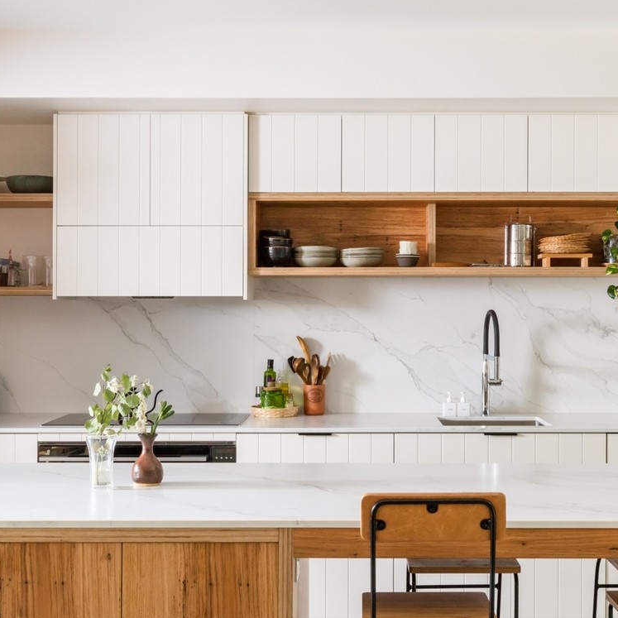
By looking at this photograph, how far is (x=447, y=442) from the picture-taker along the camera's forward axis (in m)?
3.92

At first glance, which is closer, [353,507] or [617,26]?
[353,507]

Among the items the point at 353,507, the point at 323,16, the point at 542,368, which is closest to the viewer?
the point at 353,507

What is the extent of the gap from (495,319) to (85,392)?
2187mm

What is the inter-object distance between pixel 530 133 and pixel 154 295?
1.98 meters

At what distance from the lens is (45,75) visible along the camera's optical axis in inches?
152

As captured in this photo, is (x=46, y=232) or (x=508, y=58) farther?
(x=46, y=232)

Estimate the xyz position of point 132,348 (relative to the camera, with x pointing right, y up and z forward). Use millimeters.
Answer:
(-939, -211, 4544)

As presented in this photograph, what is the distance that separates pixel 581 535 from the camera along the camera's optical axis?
2187 millimetres

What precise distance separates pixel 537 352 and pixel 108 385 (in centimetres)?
269

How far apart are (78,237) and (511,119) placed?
7.10 ft

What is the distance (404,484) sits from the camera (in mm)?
2570

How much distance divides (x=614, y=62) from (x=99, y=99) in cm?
234

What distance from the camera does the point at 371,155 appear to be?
4102mm

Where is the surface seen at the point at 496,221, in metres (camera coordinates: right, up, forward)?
(1.00, 0.47, 4.50)

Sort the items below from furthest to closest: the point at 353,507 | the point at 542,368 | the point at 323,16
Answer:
the point at 542,368 > the point at 323,16 > the point at 353,507

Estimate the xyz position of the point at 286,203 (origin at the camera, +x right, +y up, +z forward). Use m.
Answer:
(-0.12, 0.55, 4.48)

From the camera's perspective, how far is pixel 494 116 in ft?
13.4

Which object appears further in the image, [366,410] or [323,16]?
[366,410]

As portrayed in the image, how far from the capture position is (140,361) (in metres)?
4.54

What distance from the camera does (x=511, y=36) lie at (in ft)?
12.6

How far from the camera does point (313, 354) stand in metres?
4.54

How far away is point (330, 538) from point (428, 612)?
35 centimetres
